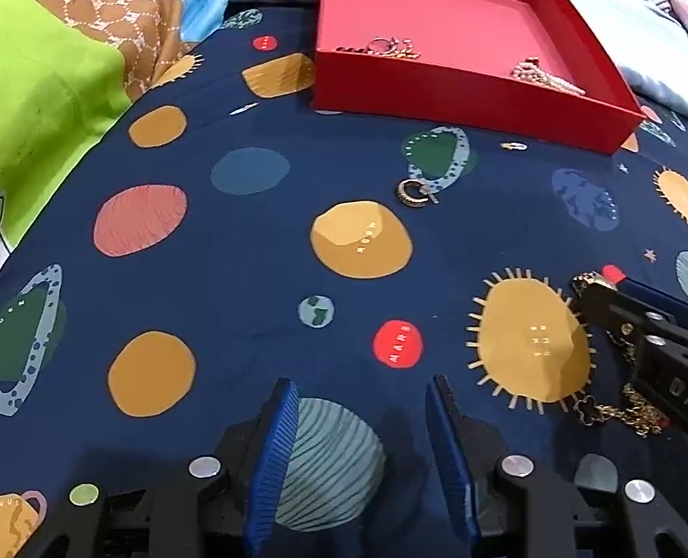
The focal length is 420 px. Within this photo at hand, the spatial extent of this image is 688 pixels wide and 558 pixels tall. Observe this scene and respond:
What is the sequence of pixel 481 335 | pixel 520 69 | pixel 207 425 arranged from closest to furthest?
pixel 207 425
pixel 481 335
pixel 520 69

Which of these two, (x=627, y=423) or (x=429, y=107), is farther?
(x=429, y=107)

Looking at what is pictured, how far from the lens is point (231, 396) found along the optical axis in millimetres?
143

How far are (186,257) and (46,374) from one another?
0.080 m

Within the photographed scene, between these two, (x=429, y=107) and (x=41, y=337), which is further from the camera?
(x=429, y=107)

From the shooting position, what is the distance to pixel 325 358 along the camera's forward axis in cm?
15.7

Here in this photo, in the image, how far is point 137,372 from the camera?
0.467 ft

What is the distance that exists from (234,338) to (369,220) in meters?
0.086

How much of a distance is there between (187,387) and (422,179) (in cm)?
15.8

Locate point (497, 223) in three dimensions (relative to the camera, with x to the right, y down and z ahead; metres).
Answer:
(0.081, -0.030, 0.210)

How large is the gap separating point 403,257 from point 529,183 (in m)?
0.108

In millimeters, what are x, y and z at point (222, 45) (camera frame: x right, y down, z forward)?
(-104, -196, 304)

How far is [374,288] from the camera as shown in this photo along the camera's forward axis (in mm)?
178

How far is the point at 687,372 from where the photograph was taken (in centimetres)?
9.0

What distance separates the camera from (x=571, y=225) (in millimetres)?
218

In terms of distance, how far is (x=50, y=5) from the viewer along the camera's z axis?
7.20 inches

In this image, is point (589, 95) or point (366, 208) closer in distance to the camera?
point (366, 208)

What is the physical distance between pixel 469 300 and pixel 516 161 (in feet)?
0.394

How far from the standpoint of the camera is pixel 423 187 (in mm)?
216

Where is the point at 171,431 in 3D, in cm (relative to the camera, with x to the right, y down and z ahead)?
(-6.1, 5.4, 13.2)

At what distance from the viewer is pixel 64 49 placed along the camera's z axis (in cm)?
18.4

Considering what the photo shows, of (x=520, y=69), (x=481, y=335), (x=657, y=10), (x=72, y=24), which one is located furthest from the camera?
(x=657, y=10)

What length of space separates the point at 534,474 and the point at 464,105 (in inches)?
9.14
